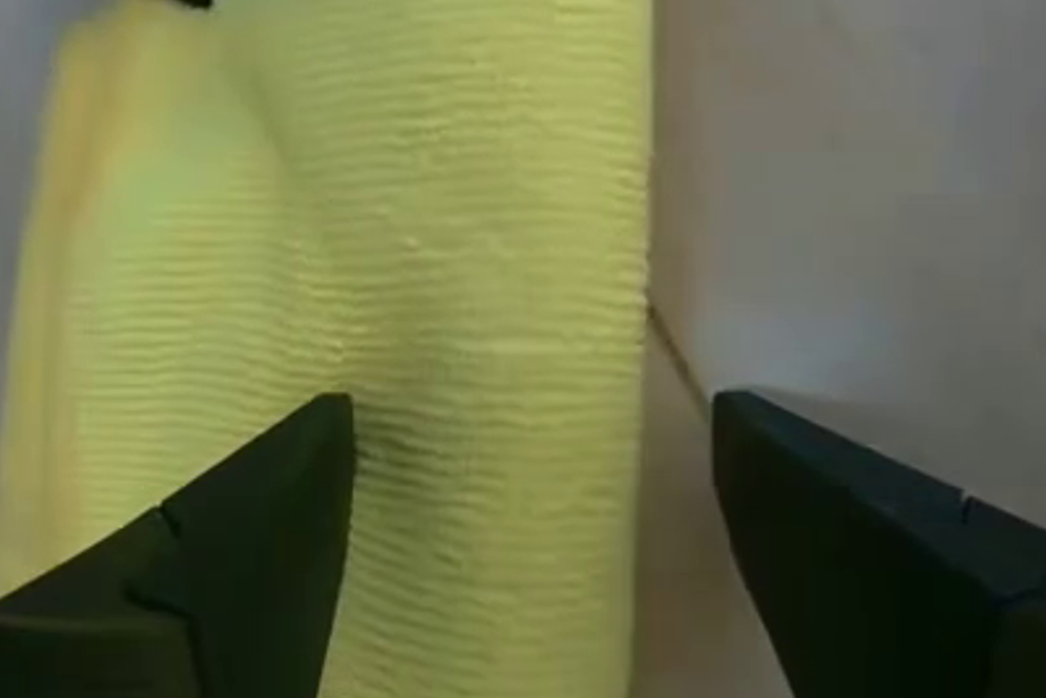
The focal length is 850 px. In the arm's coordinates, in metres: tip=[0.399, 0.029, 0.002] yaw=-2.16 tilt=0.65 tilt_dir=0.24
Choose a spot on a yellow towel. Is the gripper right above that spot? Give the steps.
Yellow towel: at (341, 207)
Spot straight below the gripper: (555, 433)
Offset right in the picture ≈ -0.029 m
Offset up in the picture ≈ 0.030 m
Picture right, in the arm's axes = (cos(yaw), sin(yaw)) = (cos(-2.16), sin(-2.16)) = (-0.556, -0.831)
Picture up, in the arm's axes = (-sin(yaw), cos(yaw)) = (0.831, -0.556)
Move = offset right × picture right + offset up × picture up = -0.029 × (-0.556, -0.831) + 0.030 × (0.831, -0.556) = (0.041, 0.007) m
New position = tip + move = (0.399, 0.029) + (0.041, 0.007) = (0.440, 0.036) m
Distance to move = √(0.041² + 0.007²) = 0.042 m
Lined up (within 0.02 m)? 0.042 ≥ 0.02, so no
